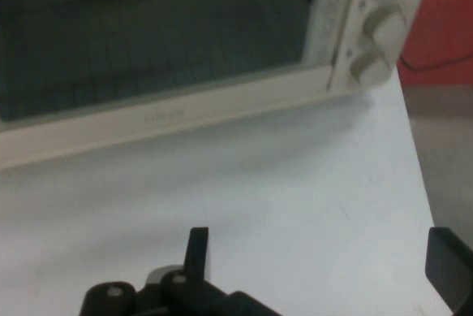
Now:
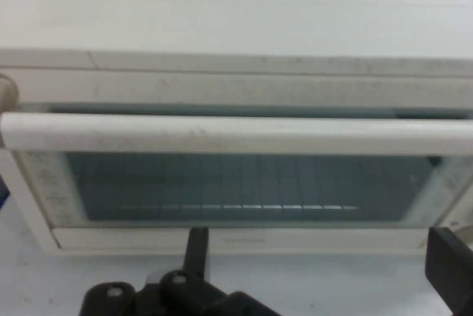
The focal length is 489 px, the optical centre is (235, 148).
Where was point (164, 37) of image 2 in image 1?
out of view
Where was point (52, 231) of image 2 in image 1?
out of view
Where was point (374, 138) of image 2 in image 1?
out of view
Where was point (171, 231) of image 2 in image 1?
[90, 118]
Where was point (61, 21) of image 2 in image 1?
out of view
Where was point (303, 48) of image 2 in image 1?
out of view
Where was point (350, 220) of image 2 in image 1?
[256, 70]
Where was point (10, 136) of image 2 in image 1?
out of view
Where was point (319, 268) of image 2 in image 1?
[244, 133]
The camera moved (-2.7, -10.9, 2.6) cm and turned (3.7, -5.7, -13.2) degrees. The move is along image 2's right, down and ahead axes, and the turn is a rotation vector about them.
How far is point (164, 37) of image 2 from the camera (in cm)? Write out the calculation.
Same point in image 1: out of view, so can't triangulate
Estimated depth: about 32.8 cm
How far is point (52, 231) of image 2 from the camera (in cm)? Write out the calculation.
Same point in image 1: out of view, so can't triangulate
Estimated depth: about 49.3 cm
